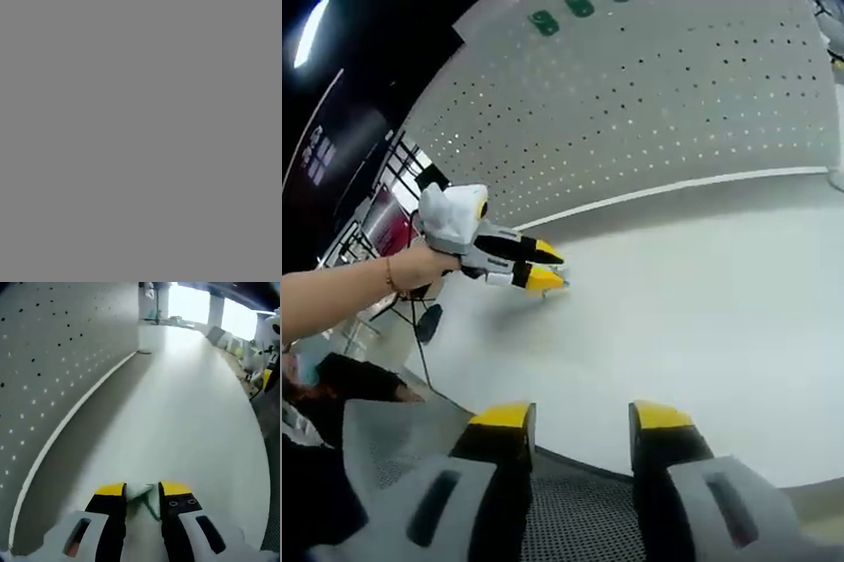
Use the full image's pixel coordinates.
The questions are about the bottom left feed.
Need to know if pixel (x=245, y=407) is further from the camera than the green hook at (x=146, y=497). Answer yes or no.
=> Yes
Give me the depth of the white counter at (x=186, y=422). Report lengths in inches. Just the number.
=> 7.5
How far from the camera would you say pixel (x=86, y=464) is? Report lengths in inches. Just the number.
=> 5.8
